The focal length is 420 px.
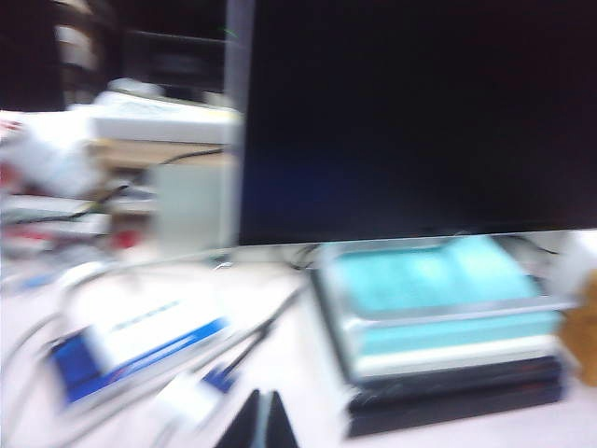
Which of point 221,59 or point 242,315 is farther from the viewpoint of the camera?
point 221,59

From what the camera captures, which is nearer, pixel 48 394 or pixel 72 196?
pixel 48 394

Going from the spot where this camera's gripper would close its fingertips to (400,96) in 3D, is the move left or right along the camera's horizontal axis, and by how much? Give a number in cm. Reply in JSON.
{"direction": "right", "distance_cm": 8.9}

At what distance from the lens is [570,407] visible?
51.7cm

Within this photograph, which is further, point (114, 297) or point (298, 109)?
point (114, 297)

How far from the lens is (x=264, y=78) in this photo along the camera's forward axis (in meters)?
0.327

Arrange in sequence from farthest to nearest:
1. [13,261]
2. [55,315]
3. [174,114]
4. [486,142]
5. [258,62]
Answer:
[174,114] > [13,261] > [55,315] > [486,142] > [258,62]

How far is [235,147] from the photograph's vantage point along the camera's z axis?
0.356m

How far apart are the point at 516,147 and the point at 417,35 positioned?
0.160 m

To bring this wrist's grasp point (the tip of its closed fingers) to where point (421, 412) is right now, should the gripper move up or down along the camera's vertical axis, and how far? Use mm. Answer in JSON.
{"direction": "down", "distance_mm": 166}

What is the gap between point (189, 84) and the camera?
688mm

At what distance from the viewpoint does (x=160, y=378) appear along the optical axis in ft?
1.599

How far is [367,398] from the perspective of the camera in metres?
0.446

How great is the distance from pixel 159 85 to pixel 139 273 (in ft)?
0.988

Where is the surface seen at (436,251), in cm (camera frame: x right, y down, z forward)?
(18.1, 3.7, 59.1)

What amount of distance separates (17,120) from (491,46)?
71.0cm

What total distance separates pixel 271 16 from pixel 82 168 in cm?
50.4

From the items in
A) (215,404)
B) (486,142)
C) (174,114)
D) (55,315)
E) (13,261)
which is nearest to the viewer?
(486,142)

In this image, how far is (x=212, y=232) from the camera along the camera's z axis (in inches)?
25.44

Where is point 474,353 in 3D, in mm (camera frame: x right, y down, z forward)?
(192, 147, 488)

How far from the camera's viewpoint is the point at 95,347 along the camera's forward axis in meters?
0.490

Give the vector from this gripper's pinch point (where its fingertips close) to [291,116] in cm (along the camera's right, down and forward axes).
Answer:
(-0.3, -12.7, 25.3)

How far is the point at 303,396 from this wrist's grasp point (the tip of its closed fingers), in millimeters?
428

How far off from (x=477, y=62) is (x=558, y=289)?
0.439 m

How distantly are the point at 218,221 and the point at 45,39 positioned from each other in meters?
0.319

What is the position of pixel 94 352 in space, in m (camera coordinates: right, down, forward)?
(-0.241, 0.145, 0.484)

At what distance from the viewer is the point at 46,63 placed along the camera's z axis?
1.809ft
